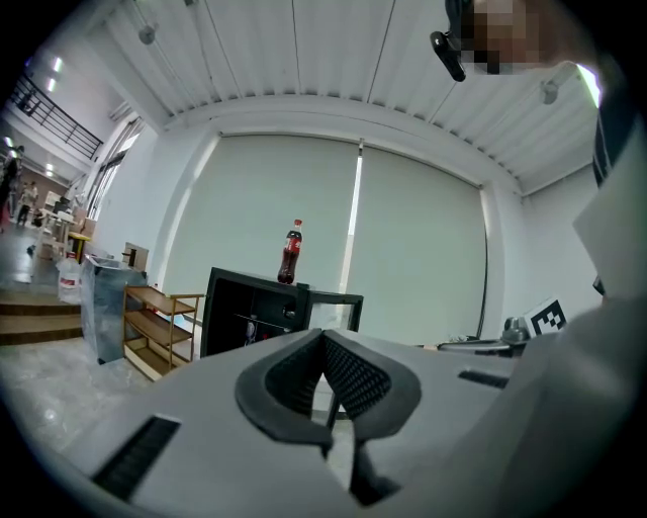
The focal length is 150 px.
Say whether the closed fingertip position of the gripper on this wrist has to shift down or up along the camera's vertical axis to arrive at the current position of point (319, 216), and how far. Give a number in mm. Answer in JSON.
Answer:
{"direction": "up", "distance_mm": 427}

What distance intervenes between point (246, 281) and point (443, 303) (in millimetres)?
1678

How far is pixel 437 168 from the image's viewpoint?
5.006 ft

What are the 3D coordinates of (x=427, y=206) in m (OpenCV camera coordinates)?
(1.112, -0.544, 1.418)

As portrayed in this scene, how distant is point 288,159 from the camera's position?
4.729 ft

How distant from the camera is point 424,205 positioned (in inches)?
55.78

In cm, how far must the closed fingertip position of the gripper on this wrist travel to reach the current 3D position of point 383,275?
127.8

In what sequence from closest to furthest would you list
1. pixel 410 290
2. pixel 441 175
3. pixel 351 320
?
pixel 351 320 < pixel 410 290 < pixel 441 175

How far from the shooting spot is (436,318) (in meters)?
1.22

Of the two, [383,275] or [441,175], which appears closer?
[383,275]

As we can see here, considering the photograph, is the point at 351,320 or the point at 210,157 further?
the point at 210,157

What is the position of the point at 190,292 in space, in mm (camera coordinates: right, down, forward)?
(-1278, 342, 1173)

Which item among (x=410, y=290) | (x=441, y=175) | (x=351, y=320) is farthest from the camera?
(x=441, y=175)

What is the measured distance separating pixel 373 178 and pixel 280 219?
1.03m

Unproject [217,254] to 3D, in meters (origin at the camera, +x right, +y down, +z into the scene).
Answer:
(-0.978, -0.027, 1.247)

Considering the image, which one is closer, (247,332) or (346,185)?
(247,332)

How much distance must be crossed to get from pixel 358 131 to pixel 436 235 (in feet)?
4.65

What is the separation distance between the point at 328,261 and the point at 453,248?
136.6 cm

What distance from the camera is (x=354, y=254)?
1295mm

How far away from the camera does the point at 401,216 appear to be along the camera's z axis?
1.38 meters

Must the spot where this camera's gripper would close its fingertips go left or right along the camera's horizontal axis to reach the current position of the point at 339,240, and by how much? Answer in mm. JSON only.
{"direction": "right", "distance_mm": 126}

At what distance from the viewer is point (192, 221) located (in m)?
1.29

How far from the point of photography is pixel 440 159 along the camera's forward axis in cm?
142.9

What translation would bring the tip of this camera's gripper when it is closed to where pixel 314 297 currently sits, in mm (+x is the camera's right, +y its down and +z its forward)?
(-35, 72, 351)

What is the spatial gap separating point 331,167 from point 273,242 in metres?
0.96

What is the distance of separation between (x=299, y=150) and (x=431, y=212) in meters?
1.58

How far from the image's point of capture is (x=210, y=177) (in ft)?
4.53
